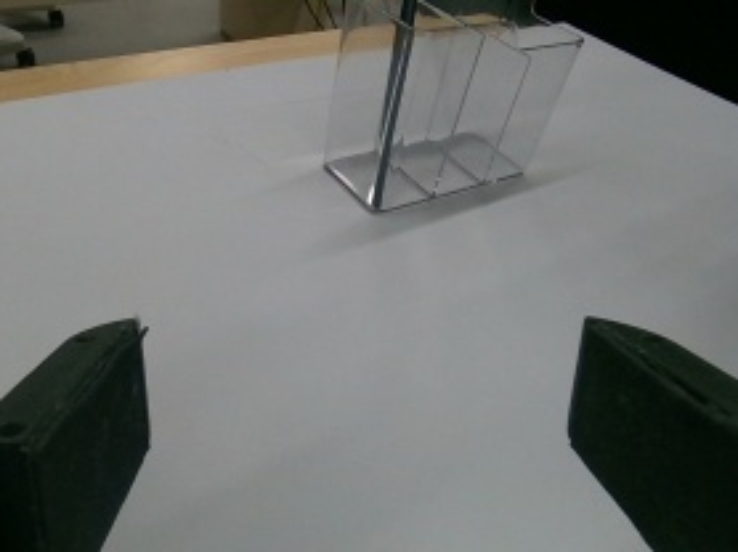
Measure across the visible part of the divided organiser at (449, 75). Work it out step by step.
Actual size ≈ 13.2 cm
Opposite edges: (333, 106), (553, 106)
Size in pixels = 553 - 333 = 220 px
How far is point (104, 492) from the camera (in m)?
0.079
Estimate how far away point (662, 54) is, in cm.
80.2
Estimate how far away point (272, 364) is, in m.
0.243
